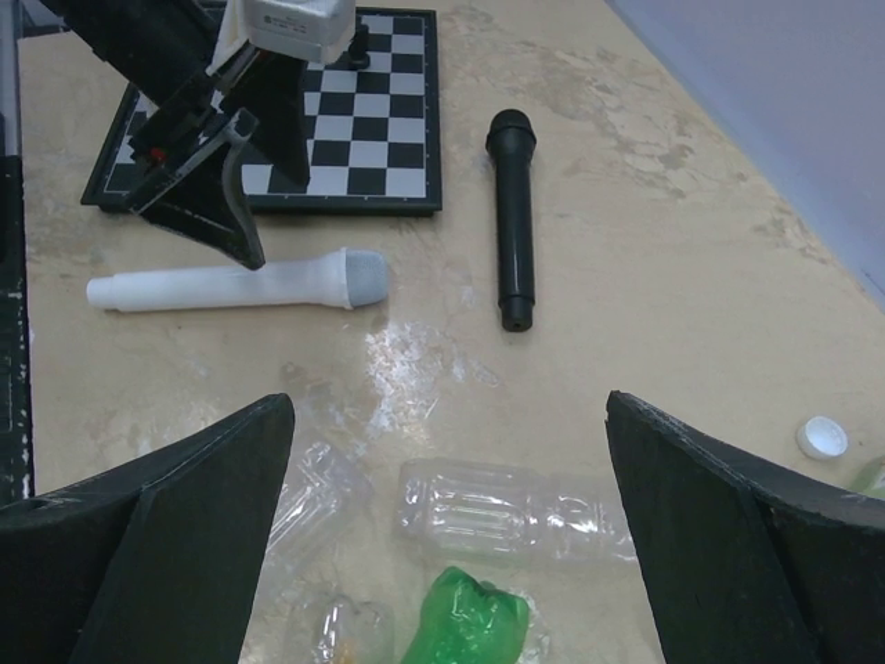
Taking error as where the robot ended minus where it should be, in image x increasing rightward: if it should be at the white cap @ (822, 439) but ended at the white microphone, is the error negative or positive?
Negative.
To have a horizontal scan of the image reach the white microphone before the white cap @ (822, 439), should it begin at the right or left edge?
Left.
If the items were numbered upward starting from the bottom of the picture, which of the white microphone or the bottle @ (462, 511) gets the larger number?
The white microphone.
